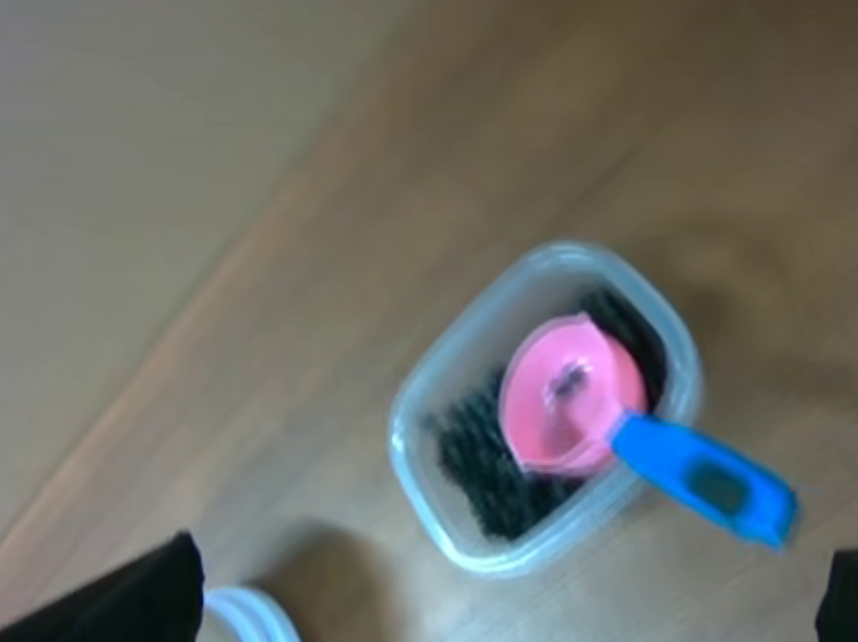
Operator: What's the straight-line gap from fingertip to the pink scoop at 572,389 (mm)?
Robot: About 258 millimetres
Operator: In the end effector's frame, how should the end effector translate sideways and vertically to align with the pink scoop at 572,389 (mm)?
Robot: Right 25 millimetres / down 101 millimetres
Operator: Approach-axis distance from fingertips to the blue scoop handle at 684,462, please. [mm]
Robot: About 142 millimetres
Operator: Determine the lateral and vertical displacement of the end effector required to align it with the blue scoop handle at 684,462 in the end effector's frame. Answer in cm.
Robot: Right 6.2 centimetres / down 8.0 centimetres
